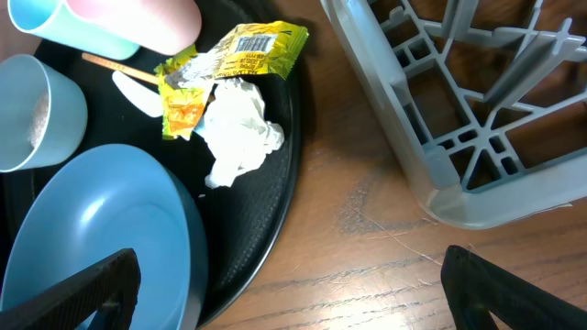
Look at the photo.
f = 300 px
Question: To make the centring error on the light-blue cup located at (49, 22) worse, should the camera be rotated left or right?
Answer: right

Question: Trimming one side off the image so that the bowl located at (31, 82) stays in, which side goes, the right or left?
Answer: right

Question: To put the light-blue cup dead centre, is aiming the camera a bit more to the right the correct fix?
Answer: no

